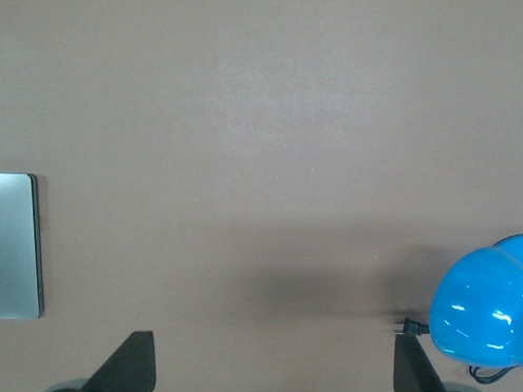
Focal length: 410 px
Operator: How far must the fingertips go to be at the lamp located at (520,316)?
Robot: Something like 264 millimetres.
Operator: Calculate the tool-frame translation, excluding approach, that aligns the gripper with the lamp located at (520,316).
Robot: Shift 192 millimetres right and 62 millimetres down.
